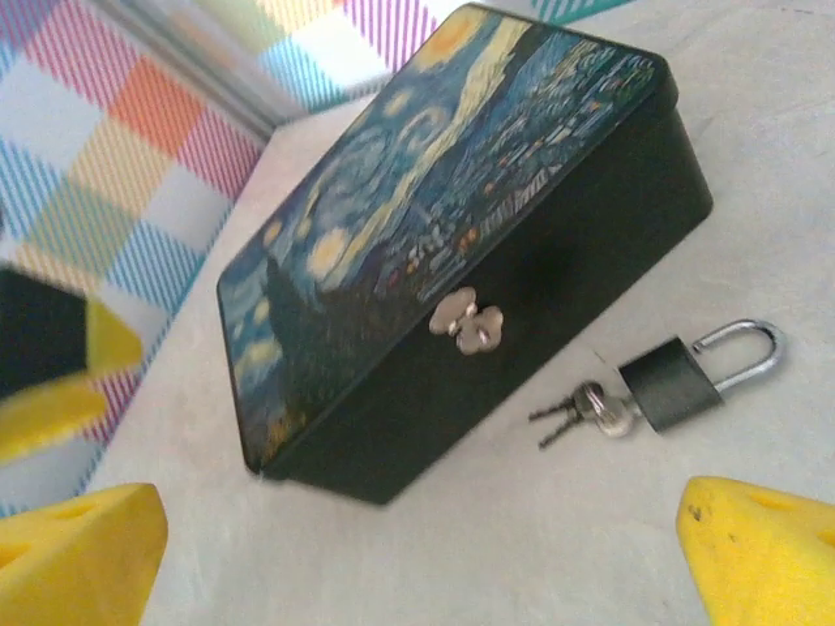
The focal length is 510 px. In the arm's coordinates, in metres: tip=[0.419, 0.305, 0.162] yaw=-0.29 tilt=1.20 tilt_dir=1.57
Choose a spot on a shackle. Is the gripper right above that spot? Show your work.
Shackle: at (750, 346)
Spot straight below the gripper: (661, 600)
Offset right in the image ≈ 0.060 m
Offset up in the image ≈ 0.085 m
Image right, in the arm's axes = (cos(yaw), sin(yaw)) = (cos(-0.29), sin(-0.29)) = (0.958, -0.286)
Image up, in the arm's axes = (-sin(yaw), cos(yaw)) = (0.286, 0.958)
Move = offset right * image right + offset up * image up = 0.060 * (0.958, -0.286) + 0.085 * (0.286, 0.958) = (0.082, 0.064) m
Goal = tip + move = (0.419, 0.305) + (0.082, 0.064) = (0.501, 0.369) m
Distance to move = sqrt(0.082^2 + 0.064^2) = 0.104 m
Lined up (within 0.02 m)? 0.104 >= 0.02, so no
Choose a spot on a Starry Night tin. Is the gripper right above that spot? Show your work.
Starry Night tin: at (431, 222)
Spot straight below the gripper: (661, 600)
Offset right in the image ≈ -0.032 m
Offset up in the image ≈ 0.142 m
Image right, in the arm's axes = (cos(yaw), sin(yaw)) = (cos(-0.29), sin(-0.29)) = (0.958, -0.286)
Image up, in the arm's axes = (-sin(yaw), cos(yaw)) = (0.286, 0.958)
Move = offset right * image right + offset up * image up = -0.032 * (0.958, -0.286) + 0.142 * (0.286, 0.958) = (0.010, 0.145) m
Goal = tip + move = (0.419, 0.305) + (0.010, 0.145) = (0.429, 0.450) m
Distance to move = sqrt(0.010^2 + 0.145^2) = 0.145 m
Lined up (within 0.02 m)? 0.145 >= 0.02, so no
